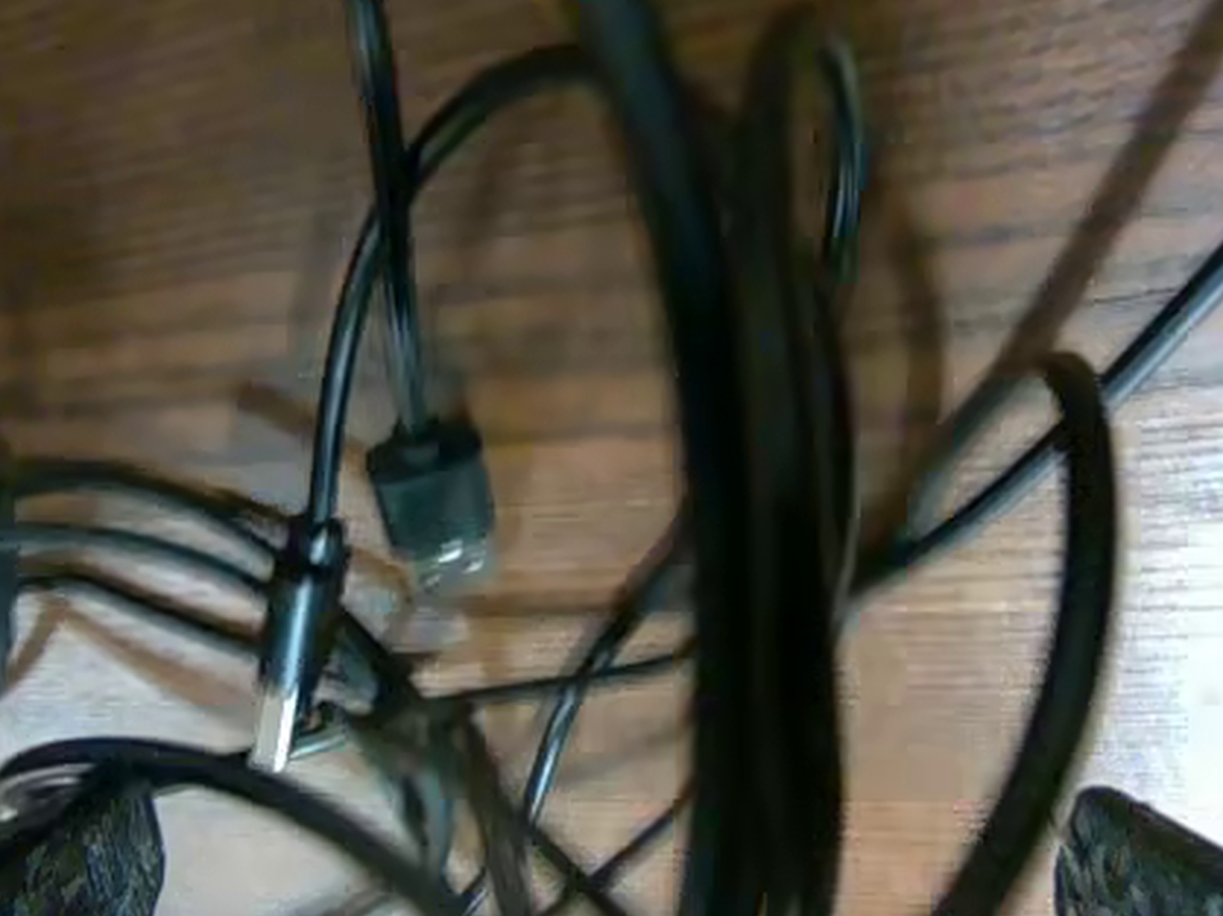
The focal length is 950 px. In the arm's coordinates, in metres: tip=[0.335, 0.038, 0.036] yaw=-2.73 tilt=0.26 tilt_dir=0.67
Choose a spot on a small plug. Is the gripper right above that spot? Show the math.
Small plug: pixel (428, 469)
Going straight down, the gripper lands at: (699, 575)
Gap right in the picture: about -0.035 m
Gap up in the picture: about 0.017 m
Picture right, in the arm's axes = (cos(yaw), sin(yaw)) = (cos(-2.73), sin(-2.73)) = (-0.916, -0.400)
Picture up, in the arm's axes = (-sin(yaw), cos(yaw)) = (0.400, -0.916)
Move = gap right * picture right + gap up * picture up = -0.035 * (-0.916, -0.400) + 0.017 * (0.400, -0.916) = (0.039, -0.002) m
Goal = tip + move = (0.335, 0.038) + (0.039, -0.002) = (0.374, 0.036) m
Length of the move = sqrt(0.039^2 + (-0.002)^2) = 0.039 m
Lined up (within 0.02 m)? 0.039 >= 0.02, so no
